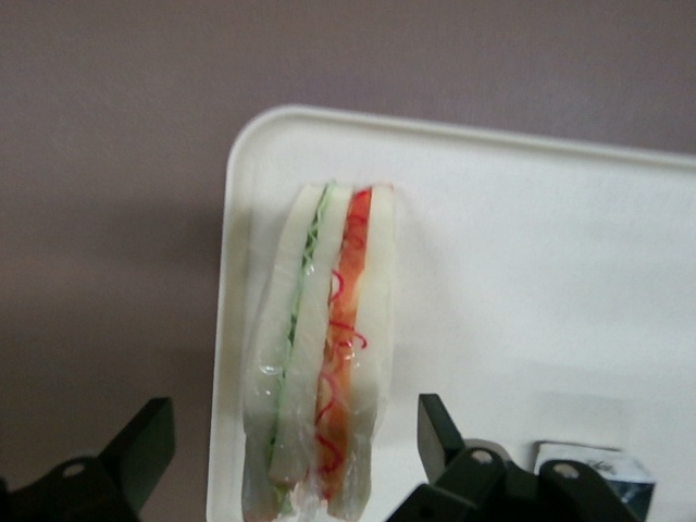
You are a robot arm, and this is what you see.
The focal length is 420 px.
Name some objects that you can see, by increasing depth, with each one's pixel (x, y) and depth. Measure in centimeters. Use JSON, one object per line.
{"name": "wrapped sandwich", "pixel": [319, 357], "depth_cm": 17.0}
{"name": "white plastic tray", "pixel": [546, 288], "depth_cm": 22.8}

